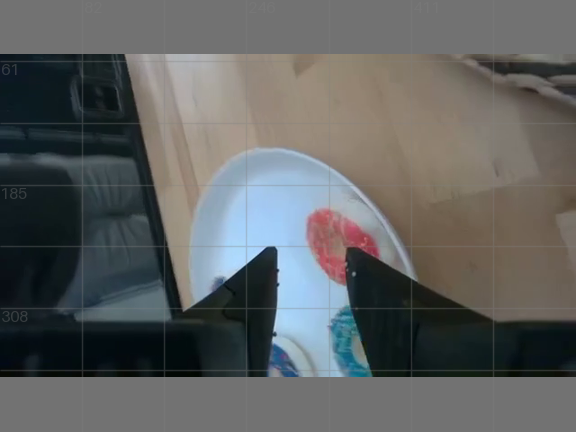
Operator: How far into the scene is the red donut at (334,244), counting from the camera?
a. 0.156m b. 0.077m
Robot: a
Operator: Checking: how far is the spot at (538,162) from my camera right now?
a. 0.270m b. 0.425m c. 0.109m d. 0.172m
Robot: c
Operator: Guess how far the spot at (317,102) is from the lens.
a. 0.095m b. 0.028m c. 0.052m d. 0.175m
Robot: d
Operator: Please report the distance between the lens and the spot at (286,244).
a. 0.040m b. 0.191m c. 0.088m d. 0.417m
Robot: b
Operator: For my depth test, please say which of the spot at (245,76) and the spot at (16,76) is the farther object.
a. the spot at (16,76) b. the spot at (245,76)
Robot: a
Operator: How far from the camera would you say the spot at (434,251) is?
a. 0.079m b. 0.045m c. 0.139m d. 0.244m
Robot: c
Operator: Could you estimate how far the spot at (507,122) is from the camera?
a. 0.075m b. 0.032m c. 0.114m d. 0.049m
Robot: c
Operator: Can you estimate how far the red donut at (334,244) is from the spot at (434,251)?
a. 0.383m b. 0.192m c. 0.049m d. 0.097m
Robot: c
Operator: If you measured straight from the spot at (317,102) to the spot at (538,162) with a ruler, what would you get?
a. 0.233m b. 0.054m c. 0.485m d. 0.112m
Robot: d
